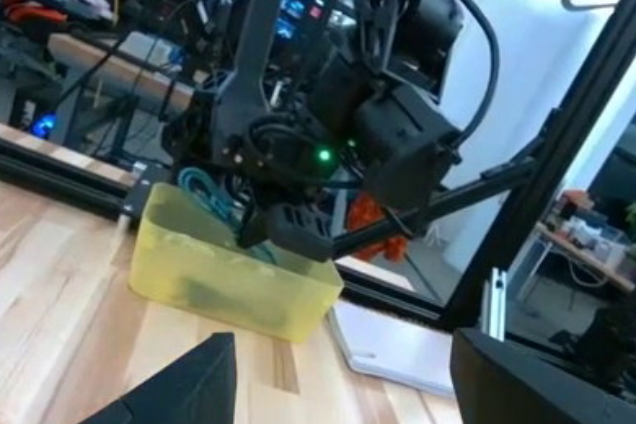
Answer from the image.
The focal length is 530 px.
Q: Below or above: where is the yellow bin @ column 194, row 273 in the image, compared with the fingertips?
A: In the image, the yellow bin @ column 194, row 273 is above the fingertips.
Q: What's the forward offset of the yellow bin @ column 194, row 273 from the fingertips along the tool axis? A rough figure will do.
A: Close to 31 cm.
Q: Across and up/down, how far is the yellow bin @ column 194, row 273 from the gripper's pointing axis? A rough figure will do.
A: The gripper should go 9 cm to the left and 10 cm down.
